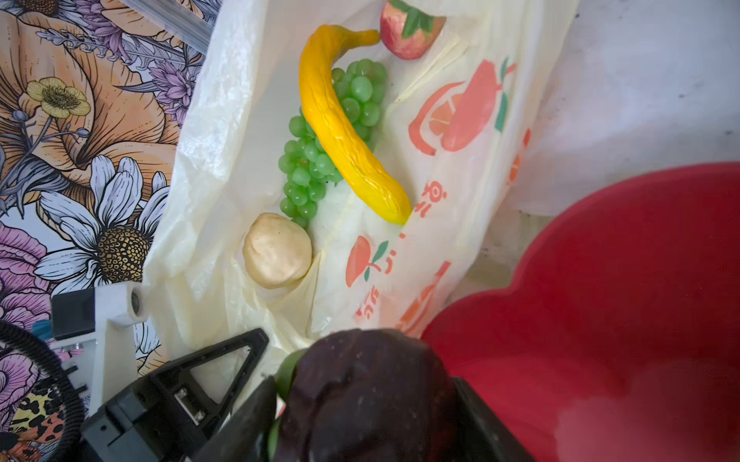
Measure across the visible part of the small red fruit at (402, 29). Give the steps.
Real size: about 4.5 cm
Edges: (380, 20), (432, 42)
Size in the image = sqrt((432 - 380)^2 + (42 - 20)^2) = 56 px
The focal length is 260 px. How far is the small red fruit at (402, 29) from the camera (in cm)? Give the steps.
Depth = focal length * real size / size in the image = 260 * 4.5 / 56 = 20.9 cm
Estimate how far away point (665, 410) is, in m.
0.107
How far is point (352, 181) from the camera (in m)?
0.206
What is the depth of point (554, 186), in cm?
14.8
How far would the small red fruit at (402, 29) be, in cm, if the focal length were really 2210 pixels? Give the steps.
Depth = focal length * real size / size in the image = 2210 * 4.5 / 56 = 177.6 cm
